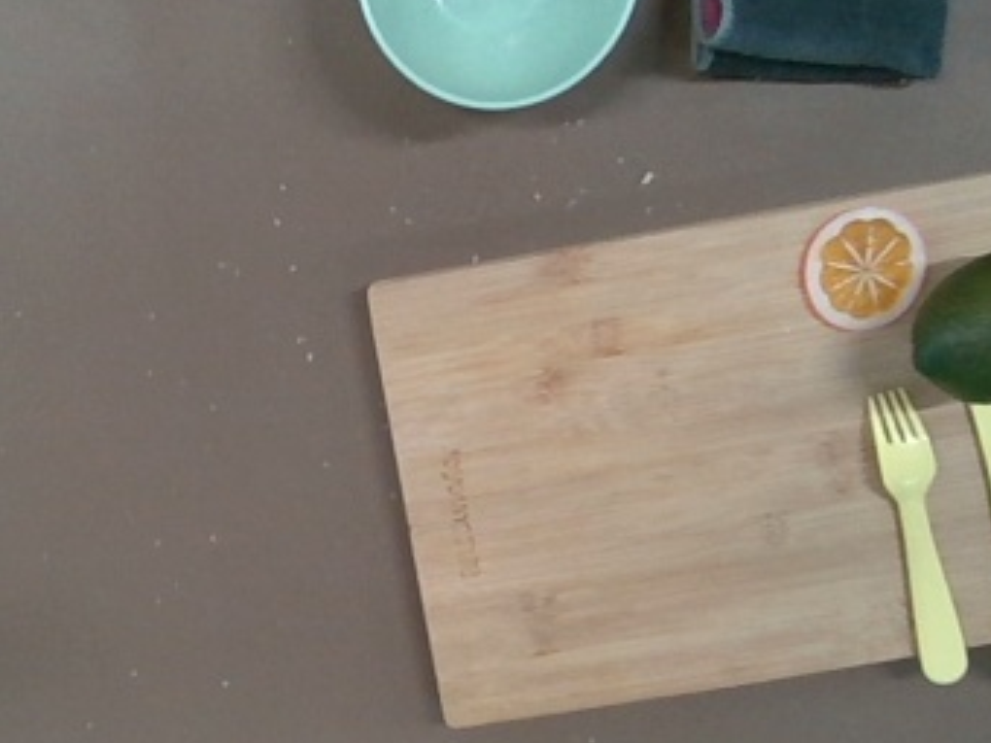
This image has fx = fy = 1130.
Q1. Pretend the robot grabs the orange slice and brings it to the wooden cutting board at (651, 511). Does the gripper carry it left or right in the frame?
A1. left

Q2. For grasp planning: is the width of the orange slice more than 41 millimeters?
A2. Yes

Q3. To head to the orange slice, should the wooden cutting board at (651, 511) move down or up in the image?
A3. up

